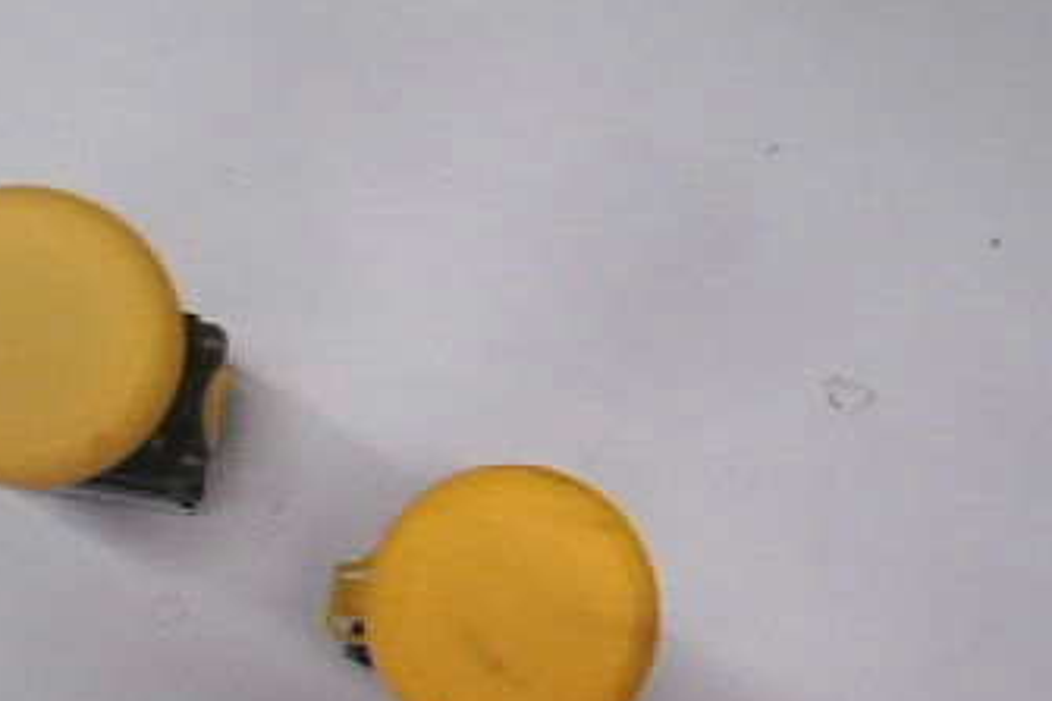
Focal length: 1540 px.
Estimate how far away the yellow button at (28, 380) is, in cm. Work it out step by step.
Physical size ≈ 3.8 cm
Edges: (28, 187), (28, 485)
Apparent size = 485 − 187 = 298 px
Distance = focal length × physical size ÷ apparent size = 1540 × 3.8 ÷ 298 = 19.6 cm
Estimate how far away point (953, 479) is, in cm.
28.1
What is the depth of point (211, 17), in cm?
27.5
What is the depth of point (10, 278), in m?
0.193
